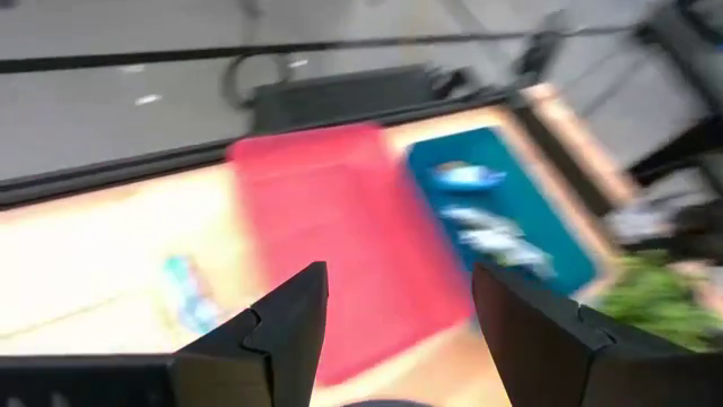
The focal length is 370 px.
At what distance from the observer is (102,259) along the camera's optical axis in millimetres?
330

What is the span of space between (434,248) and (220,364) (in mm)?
379

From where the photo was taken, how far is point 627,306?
384mm

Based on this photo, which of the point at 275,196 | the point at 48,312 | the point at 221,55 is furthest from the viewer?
the point at 221,55

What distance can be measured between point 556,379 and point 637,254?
0.653 m

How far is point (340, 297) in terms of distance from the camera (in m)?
0.392

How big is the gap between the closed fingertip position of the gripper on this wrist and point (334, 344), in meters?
0.285

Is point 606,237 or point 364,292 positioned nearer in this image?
point 364,292

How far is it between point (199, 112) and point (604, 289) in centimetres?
150.7

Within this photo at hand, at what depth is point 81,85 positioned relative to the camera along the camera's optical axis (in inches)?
53.60

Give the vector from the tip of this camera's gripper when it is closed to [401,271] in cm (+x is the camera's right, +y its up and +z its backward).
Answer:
(3.4, -5.7, -32.2)

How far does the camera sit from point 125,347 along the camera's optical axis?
304 millimetres

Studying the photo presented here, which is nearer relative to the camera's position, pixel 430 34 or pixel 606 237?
pixel 606 237

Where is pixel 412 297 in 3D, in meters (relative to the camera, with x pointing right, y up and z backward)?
(0.056, -0.104, -0.421)

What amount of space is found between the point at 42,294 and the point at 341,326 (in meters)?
0.262

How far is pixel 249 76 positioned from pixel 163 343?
1566 mm

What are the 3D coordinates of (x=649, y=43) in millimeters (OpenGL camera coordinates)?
(741, 426, -942)

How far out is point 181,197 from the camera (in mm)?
384

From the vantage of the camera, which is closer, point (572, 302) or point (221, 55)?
point (572, 302)

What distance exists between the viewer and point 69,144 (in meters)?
1.240

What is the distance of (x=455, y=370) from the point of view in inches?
15.63

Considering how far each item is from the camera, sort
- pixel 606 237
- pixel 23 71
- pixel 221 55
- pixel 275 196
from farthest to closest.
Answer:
1. pixel 221 55
2. pixel 23 71
3. pixel 606 237
4. pixel 275 196

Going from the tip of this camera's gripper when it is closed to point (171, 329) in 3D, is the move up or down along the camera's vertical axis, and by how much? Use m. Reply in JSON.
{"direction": "down", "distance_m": 0.089}

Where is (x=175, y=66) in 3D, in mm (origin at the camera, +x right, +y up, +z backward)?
(-807, 603, -1550)

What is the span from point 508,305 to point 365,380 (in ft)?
1.029

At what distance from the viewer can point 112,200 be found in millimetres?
358

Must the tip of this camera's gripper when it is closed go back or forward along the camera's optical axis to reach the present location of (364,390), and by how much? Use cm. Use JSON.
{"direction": "forward", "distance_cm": 24.4}
